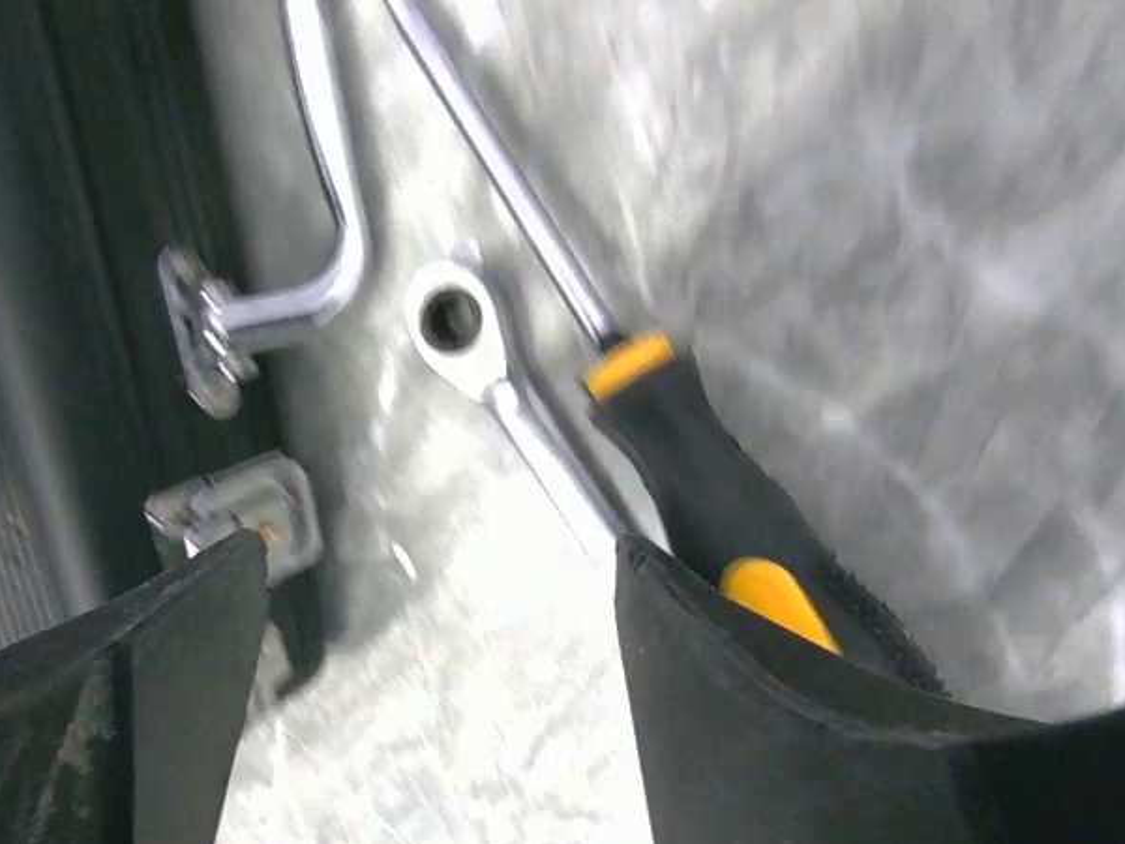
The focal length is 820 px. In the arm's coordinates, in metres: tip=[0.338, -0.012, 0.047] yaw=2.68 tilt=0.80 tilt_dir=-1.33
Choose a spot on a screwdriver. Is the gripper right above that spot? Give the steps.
Screwdriver: at (737, 529)
Going straight down, the gripper lands at: (535, 491)
Error right in the picture ≈ 0.049 m
Error up in the picture ≈ 0.008 m, after correcting for the viewing angle (in raw pixels, the point is below the landing spot)
Picture right, in the arm's axes = (cos(yaw), sin(yaw)) = (cos(2.68), sin(2.68)) = (-0.895, 0.445)
Picture up, in the arm's axes = (-sin(yaw), cos(yaw)) = (-0.445, -0.895)
Move = error right × picture right + error up × picture up = 0.049 × (-0.895, 0.445) + 0.008 × (-0.445, -0.895) = (-0.047, 0.015) m
Goal = tip + move = (0.338, -0.012) + (-0.047, 0.015) = (0.291, 0.003) m
Distance to move = √((-0.047)² + 0.015²) = 0.049 m
Lined up (within 0.02 m)? 0.049 ≥ 0.02, so no
